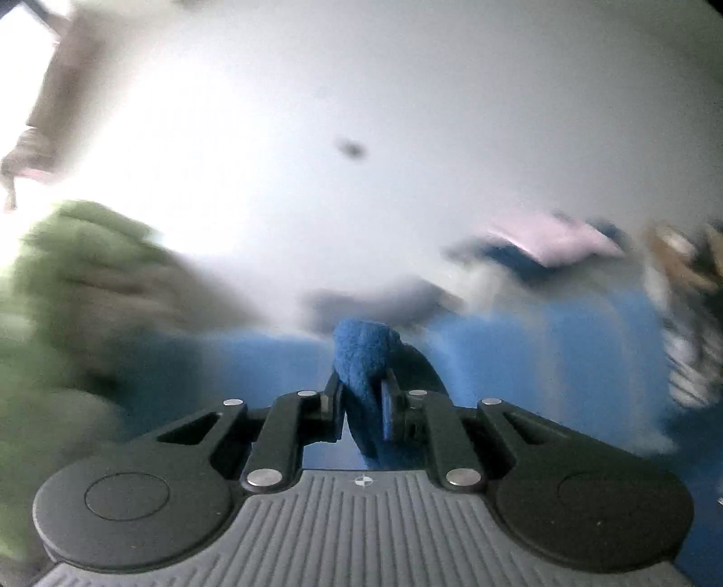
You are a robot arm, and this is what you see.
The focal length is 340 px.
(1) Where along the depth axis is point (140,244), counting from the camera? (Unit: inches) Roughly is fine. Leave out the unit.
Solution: 22
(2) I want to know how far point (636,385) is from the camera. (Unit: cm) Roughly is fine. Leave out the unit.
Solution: 48
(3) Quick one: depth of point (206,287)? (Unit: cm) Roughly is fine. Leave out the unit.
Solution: 77
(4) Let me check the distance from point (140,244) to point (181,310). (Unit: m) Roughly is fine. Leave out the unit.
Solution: 0.24
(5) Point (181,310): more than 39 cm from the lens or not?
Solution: yes
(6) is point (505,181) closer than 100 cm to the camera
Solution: yes
